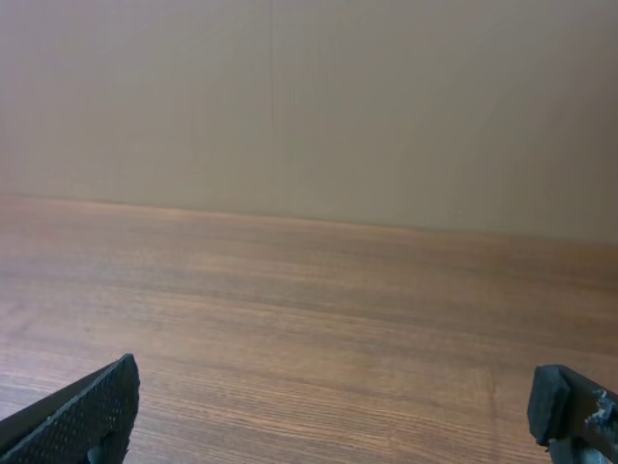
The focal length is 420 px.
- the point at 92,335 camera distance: 416 millimeters
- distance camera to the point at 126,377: 93 millimeters
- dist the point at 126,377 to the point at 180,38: 610 millimeters
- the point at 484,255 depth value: 531 millimeters
